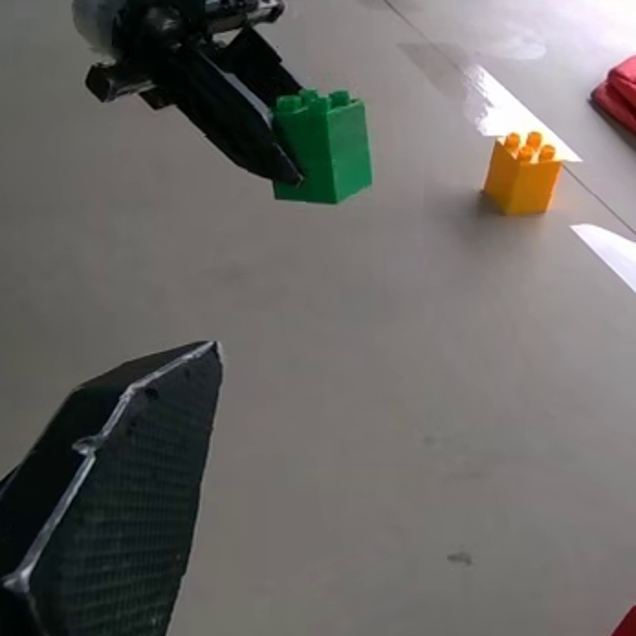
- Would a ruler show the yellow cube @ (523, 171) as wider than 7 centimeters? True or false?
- False.
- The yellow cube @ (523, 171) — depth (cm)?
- About 42.0 centimeters from the camera.
